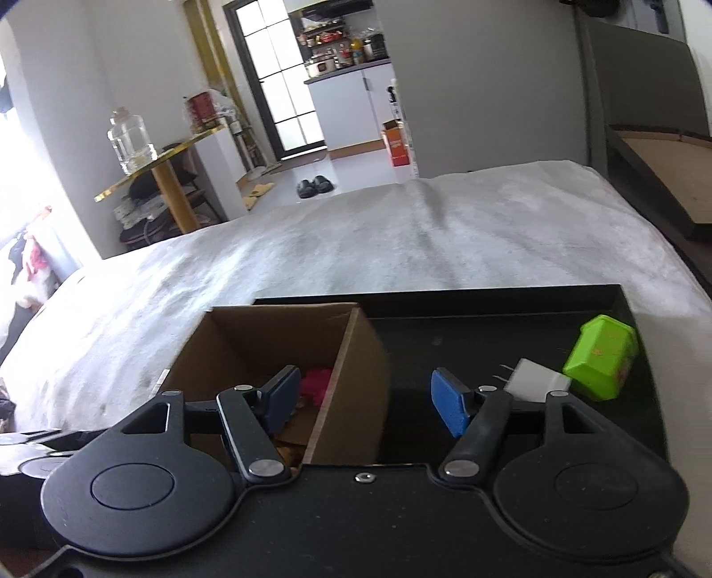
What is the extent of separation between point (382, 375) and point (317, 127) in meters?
3.097

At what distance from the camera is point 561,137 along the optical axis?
1.207 meters

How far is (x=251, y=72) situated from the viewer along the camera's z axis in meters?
2.480

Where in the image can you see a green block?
(600, 363)

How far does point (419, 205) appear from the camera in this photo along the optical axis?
538mm

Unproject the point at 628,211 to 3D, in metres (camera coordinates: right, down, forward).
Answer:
(0.373, -0.112, 0.348)

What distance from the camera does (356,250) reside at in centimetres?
48.5

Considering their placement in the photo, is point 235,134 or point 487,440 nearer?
point 487,440

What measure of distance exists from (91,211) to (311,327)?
5.521 feet

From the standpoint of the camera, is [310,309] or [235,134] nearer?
[310,309]

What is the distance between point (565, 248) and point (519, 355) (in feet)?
0.598

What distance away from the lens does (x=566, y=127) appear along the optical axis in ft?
3.845

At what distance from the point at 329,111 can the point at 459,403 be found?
2694 millimetres

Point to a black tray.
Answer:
(489,311)

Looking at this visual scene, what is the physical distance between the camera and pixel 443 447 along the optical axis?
21.5 cm

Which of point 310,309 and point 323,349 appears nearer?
point 310,309

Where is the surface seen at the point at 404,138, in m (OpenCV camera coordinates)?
(0.235, -0.901, 1.793)

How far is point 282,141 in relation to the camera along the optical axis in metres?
2.967

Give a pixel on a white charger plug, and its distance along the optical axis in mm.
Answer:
(536, 379), 214 mm

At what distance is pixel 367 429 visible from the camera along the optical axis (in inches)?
7.74
